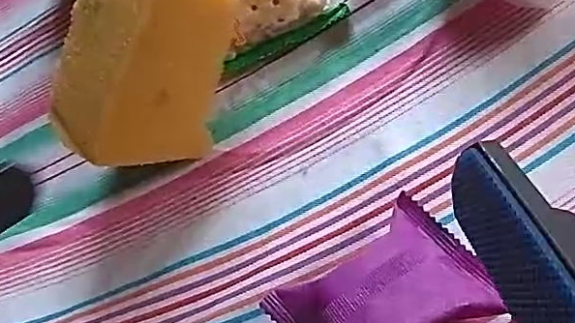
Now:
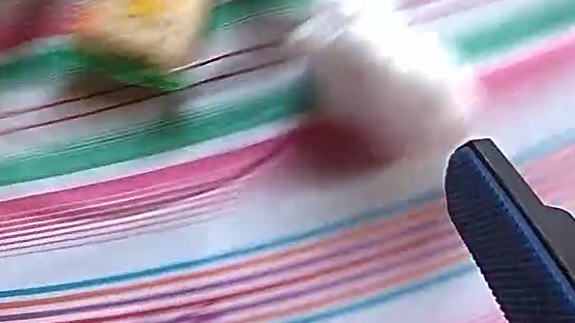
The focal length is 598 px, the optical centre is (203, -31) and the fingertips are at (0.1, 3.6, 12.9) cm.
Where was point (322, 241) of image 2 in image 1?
[501, 105]
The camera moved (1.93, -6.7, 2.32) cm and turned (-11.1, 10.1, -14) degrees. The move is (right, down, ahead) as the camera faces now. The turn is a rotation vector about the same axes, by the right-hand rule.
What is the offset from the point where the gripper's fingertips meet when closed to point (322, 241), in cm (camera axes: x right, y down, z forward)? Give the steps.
In image 1: (501, 105)
Lens distortion: significant, but it mostly cancels in the depth
With the camera's turn undone = (501, 105) rotated by (11.1, -10.1, 14) degrees = (349, 32)
Parallax in y = 32 − 241 = -209 px
Pixels from centre = 32 − (-31) = 63 px
Depth = (focal length × move down − pixels from centre × move ahead) ÷ parallax = (598 × (-6.7) − 63 × 2.32) ÷ (-209) = (-4006.6 − 146.16) ÷ (-209) = -4152.76 ÷ (-209) = 19.9 cm
Right of the camera ≈ 4.3 cm
Down from the camera ≈ 9.9 cm
From the fingertips = (right, down, depth) − fingertips = (4.3, 9.9, 19.9) − (0.1, 3.6, 12.9) = (4.2, 6.3, 7.0) cm
Between the fingers? no
